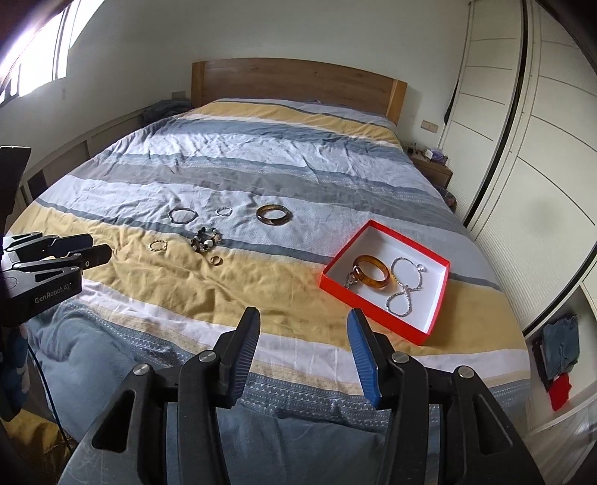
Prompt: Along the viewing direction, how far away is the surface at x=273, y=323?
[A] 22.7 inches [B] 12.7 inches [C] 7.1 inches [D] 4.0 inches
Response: B

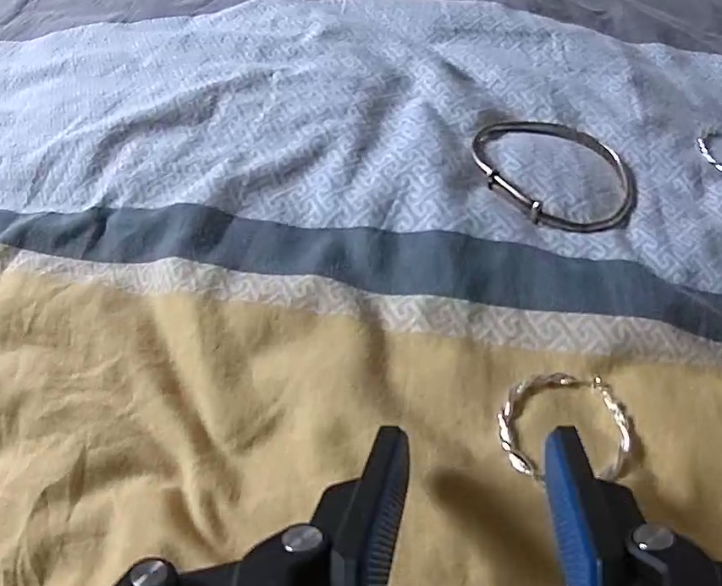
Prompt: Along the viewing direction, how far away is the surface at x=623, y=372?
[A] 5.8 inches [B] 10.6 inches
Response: A

